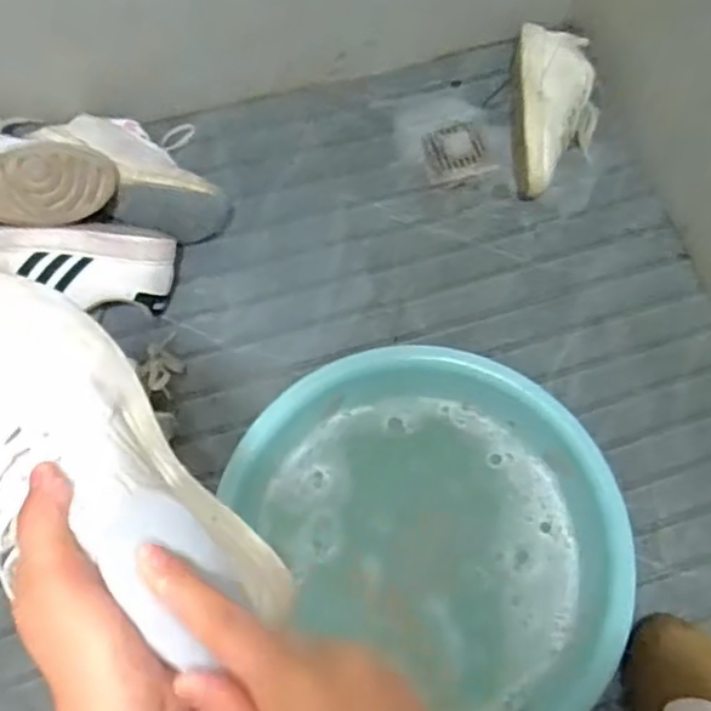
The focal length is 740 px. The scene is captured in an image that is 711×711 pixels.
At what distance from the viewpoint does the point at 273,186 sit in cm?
94.6

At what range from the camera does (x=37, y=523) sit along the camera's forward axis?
1.007 ft

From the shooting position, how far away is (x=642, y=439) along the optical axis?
2.679 ft

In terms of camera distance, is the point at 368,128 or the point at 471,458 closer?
the point at 471,458

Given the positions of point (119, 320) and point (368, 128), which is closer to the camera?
point (119, 320)

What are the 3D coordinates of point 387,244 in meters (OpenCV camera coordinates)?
(0.040, -0.139, 0.919)

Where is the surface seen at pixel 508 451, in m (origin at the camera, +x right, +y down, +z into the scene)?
(0.157, 0.099, 0.753)

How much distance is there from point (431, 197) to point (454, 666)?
0.553 metres

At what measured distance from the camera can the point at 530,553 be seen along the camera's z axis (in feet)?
2.359

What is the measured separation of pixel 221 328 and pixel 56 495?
1.872 ft

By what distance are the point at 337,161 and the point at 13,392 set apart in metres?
0.671

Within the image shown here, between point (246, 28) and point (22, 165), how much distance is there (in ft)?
1.067

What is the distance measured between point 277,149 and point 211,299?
0.721 feet

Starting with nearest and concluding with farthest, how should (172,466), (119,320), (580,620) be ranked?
(172,466) → (580,620) → (119,320)

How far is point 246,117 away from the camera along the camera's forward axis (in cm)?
96.7

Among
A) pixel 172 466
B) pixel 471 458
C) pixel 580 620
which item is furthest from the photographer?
pixel 471 458

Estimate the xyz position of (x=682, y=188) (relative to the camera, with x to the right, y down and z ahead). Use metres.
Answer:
(0.398, -0.203, 0.896)

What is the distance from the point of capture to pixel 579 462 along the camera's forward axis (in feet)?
2.286

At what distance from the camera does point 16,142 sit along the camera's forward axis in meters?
0.818

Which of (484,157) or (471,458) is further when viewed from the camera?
(484,157)

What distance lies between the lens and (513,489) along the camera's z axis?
0.740 meters

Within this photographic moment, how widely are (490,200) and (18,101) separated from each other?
1.932 feet

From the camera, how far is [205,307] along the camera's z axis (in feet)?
2.936
